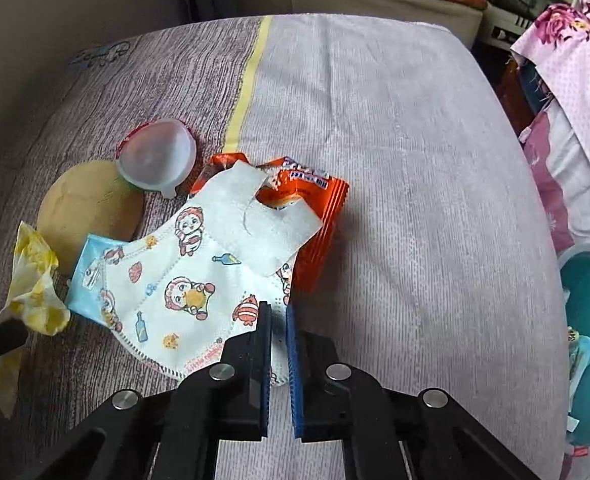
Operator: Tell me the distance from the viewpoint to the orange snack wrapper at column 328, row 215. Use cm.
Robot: About 16.7 cm.
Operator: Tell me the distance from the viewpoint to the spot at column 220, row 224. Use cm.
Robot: About 14.8 cm.
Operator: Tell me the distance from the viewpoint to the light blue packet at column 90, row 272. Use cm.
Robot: About 14.6 cm.
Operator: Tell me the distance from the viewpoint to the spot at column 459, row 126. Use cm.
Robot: About 23.0 cm.
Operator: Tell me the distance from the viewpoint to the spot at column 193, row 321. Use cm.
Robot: About 13.4 cm.
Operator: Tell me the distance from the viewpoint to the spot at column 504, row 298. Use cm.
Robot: About 16.9 cm.
